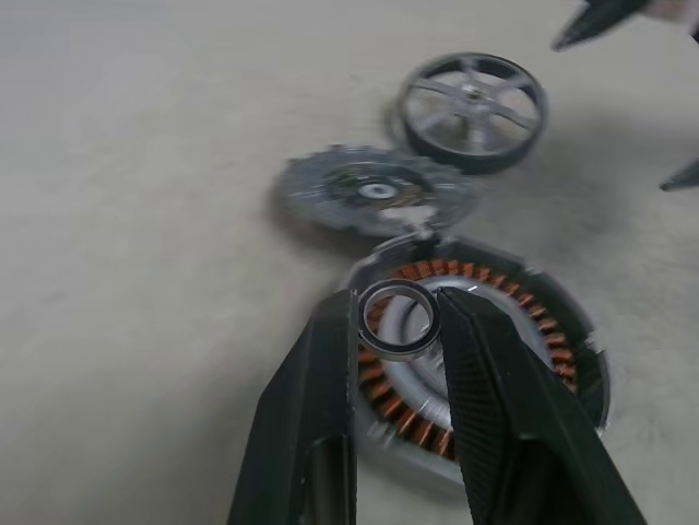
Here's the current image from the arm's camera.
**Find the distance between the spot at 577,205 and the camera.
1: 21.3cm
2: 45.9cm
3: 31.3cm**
1

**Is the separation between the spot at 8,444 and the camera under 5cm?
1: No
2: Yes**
1

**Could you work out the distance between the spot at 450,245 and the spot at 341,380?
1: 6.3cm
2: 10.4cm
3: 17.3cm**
2

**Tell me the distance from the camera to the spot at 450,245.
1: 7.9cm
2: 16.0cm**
2

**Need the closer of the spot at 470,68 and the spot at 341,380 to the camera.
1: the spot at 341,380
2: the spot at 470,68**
1

